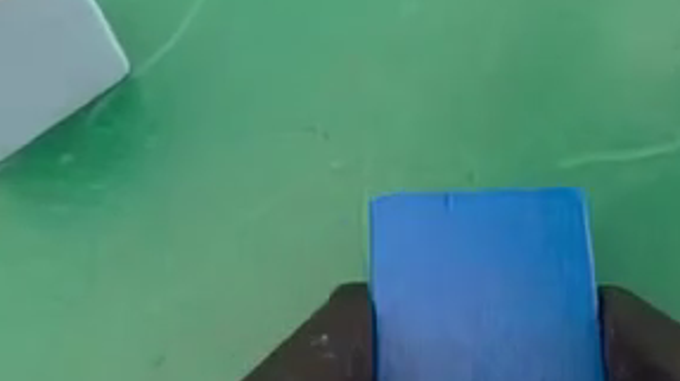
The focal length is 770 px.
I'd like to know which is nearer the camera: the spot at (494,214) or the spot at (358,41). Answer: spot at (494,214)
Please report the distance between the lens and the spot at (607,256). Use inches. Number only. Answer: 4.6
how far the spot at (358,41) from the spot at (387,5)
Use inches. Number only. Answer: 0.3
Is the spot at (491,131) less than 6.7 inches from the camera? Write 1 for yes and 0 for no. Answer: 1
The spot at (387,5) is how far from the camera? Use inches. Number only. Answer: 5.3
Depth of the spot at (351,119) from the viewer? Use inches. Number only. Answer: 5.0
